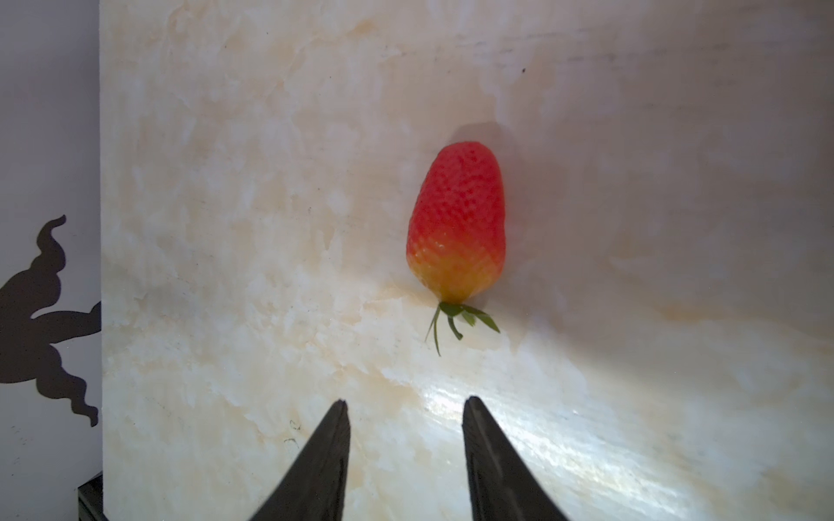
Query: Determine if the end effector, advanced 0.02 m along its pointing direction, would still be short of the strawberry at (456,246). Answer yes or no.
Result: yes
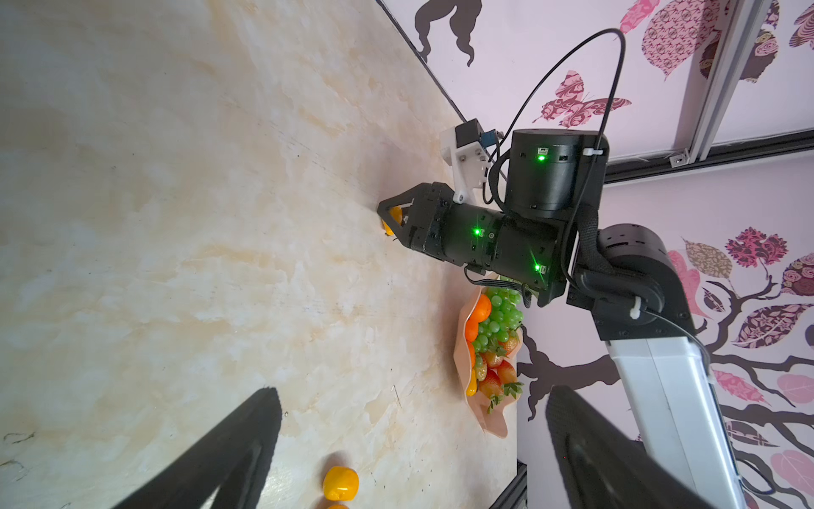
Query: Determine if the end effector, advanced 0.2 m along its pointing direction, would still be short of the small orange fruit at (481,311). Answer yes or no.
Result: yes
